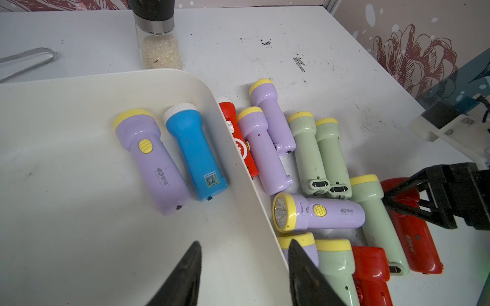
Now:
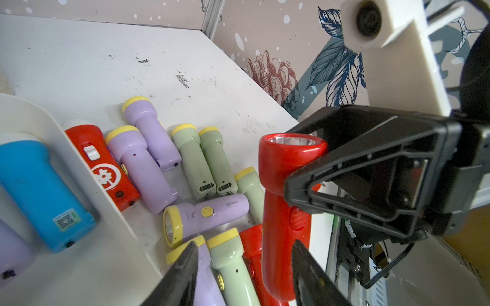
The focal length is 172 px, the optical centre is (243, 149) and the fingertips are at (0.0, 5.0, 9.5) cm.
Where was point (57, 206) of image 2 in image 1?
[206, 166]
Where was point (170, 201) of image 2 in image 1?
[284, 187]
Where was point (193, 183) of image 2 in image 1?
[306, 175]
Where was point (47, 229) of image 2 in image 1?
[199, 183]
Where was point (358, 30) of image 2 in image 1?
out of view
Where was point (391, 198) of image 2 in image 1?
out of view
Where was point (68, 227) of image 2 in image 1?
[212, 185]
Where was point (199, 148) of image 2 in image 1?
[314, 139]
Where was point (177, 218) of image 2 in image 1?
[292, 207]
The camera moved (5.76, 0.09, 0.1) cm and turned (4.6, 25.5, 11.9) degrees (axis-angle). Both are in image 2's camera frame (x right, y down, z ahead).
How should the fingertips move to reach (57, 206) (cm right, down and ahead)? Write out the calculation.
Match in image 1: (206, 166)
Lens distortion: small
With the camera's turn undone = (206, 166) rotated by (-4.6, -25.5, -11.9) degrees = (117, 204)
Disparity in x = 117 - 57 = 60 px
Pixels from centre = 117 - 243 = -126 px
Depth = (focal length × move right - pixels from centre × move ahead) / disparity = (172 × 5.76 - (-126) × 0.1) / 60 = (990.72 - (-12.6)) / 60 = 1003.32 / 60 = 16.7 cm
Right of the camera ≈ -18.2 cm
Down from the camera ≈ 5.2 cm
Offset = (right, down, depth) - fingertips = (-18.2, 5.2, 16.7) - (0.0, 5.0, 9.5) = (-18.2, 0.2, 7.2) cm
Between the fingers? no
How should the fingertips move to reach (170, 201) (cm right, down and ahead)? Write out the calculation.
Match in image 1: (284, 187)
Lens distortion: small
With the camera's turn undone = (284, 187) rotated by (-4.6, -25.5, -11.9) degrees = (215, 200)
Disparity in x = 215 - 170 = 45 px
Pixels from centre = 215 - 243 = -28 px
Depth = (focal length × move right - pixels from centre × move ahead) / disparity = (172 × 5.76 - (-28) × 0.1) / 45 = (990.72 - (-2.8)) / 45 = 993.52 / 45 = 22.1 cm
Right of the camera ≈ -9.5 cm
Down from the camera ≈ 6.3 cm
Offset = (right, down, depth) - fingertips = (-9.5, 6.3, 22.1) - (0.0, 5.0, 9.5) = (-9.5, 1.3, 12.6) cm
Between the fingers? no
